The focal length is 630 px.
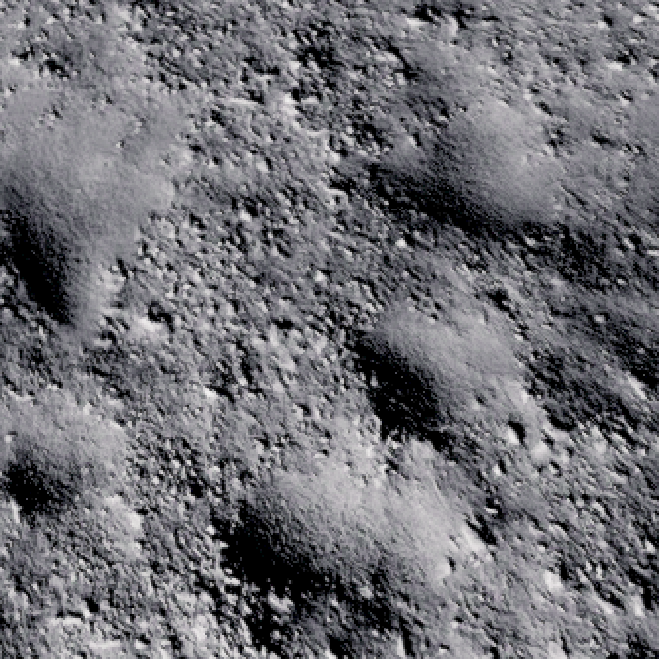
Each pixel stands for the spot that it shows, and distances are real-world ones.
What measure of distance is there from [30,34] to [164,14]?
1.02 metres

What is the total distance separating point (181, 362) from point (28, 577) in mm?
1301

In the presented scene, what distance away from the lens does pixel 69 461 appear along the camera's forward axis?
349 centimetres

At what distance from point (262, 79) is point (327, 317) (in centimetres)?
180

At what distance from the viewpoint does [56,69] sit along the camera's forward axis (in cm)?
435

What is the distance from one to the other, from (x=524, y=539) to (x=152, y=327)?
2.26m

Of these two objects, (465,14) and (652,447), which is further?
(465,14)

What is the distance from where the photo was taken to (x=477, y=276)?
3.52 meters

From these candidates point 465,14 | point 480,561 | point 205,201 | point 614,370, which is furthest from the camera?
point 465,14

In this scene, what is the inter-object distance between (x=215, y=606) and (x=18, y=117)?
3426mm

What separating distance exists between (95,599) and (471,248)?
2683 mm

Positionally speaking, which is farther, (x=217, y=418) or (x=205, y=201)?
(x=205, y=201)

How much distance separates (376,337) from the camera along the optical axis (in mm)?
3464

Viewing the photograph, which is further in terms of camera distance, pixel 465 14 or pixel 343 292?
pixel 465 14

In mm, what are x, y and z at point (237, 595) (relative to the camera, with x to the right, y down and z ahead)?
(-446, 1258, 3168)

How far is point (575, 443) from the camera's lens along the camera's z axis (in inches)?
125

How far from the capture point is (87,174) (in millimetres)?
4050

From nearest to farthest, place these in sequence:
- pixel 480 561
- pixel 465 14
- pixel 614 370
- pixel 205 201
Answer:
pixel 480 561
pixel 614 370
pixel 205 201
pixel 465 14

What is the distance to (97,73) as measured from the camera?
14.1ft

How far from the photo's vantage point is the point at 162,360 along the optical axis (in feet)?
11.8

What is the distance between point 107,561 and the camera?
3.31m

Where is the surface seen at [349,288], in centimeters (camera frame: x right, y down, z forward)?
(11, -25, 358)

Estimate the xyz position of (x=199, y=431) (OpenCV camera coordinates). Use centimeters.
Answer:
(-70, 53, 344)
